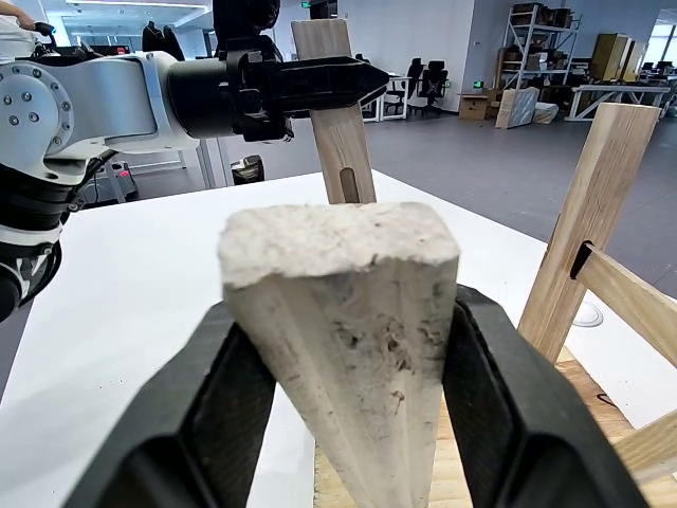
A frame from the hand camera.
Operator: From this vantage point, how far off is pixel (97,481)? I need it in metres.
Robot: Approximately 0.049m.
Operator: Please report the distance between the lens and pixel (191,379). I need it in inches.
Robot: Approximately 2.4in.
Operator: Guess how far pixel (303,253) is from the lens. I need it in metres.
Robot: Approximately 0.063m.
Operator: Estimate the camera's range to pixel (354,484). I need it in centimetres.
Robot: Approximately 12.7cm.
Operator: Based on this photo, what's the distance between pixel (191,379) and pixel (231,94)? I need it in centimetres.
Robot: Approximately 20.0cm.
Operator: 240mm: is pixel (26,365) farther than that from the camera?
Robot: Yes.
